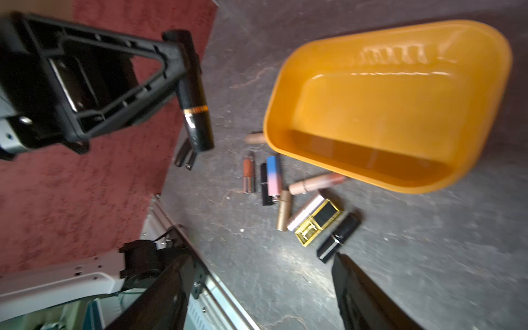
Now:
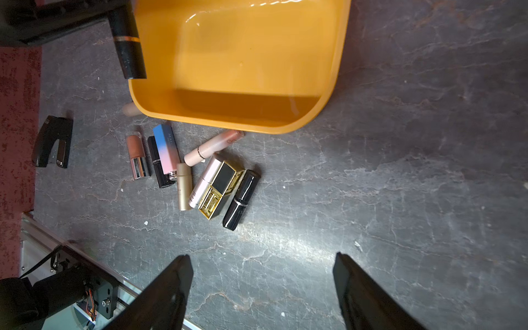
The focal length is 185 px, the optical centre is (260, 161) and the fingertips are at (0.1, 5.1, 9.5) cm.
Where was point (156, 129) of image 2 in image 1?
[270, 158]
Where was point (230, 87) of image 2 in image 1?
[342, 136]
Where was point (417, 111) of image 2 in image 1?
out of view
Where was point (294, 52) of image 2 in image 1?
[417, 118]
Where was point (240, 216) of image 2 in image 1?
[333, 253]
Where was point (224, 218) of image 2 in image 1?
[319, 249]
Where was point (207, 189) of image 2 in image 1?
[306, 219]
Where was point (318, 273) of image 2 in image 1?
out of view
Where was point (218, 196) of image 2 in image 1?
[317, 228]
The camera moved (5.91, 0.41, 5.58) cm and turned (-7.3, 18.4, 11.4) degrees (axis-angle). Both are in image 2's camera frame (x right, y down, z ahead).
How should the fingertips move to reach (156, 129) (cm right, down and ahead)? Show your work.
In image 1: (270, 158)
Lens distortion: small
Corrected for the turn = (270, 158) rotated by (7.3, -18.4, -11.4) degrees = (206, 138)
Parallax in x = 206 - 156 = 50 px
Pixels from centre = 206 - 260 = -54 px
Depth = (focal length * move right - pixels from centre * move ahead) / parallax = (185 * 5.91 - (-54) * 5.58) / 50 = (1093.35 - (-301.32)) / 50 = 1394.67 / 50 = 27.9 cm
Right of the camera: about -15.7 cm
Down from the camera: about -4.4 cm
Offset = (right, down, depth) - fingertips = (-15.7, -4.4, 27.9) - (0.1, 5.1, 9.5) = (-15.8, -9.5, 18.4) cm
Would closing now pinch that exact spot? no
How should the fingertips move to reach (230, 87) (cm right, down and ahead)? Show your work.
In image 1: (342, 136)
Lens distortion: small
Corrected for the turn = (342, 136) rotated by (7.3, -18.4, -11.4) degrees = (271, 105)
Parallax in x = 271 - 230 = 41 px
Pixels from centre = 271 - 260 = 11 px
Depth = (focal length * move right - pixels from centre * move ahead) / parallax = (185 * 5.91 - 11 * 5.58) / 41 = (1093.35 - 61.38) / 41 = 1031.97 / 41 = 25.2 cm
Right of the camera: about -4.0 cm
Down from the camera: about -9.4 cm
Offset = (right, down, depth) - fingertips = (-4.0, -9.4, 25.2) - (0.1, 5.1, 9.5) = (-4.1, -14.5, 15.7) cm
Would closing now pinch that exact spot? no
